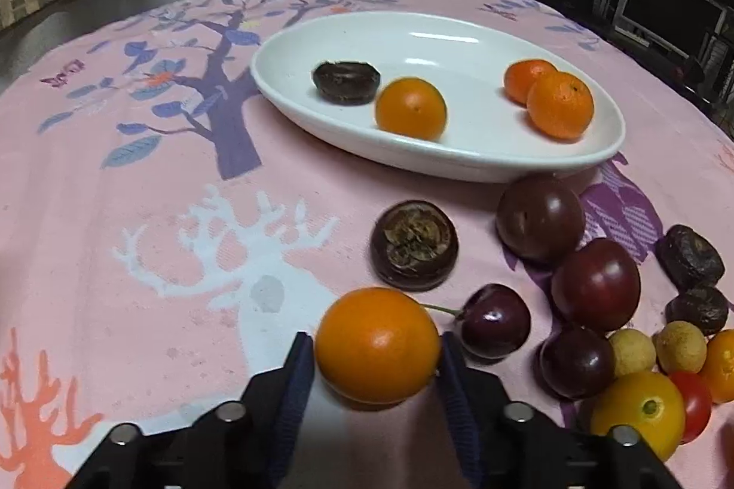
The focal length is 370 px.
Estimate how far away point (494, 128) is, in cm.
21.7
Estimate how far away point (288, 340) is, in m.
0.130
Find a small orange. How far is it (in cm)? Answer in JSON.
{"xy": [376, 340], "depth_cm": 9.9}
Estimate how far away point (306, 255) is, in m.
0.154
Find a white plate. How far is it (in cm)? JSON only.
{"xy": [489, 141], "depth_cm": 20.6}
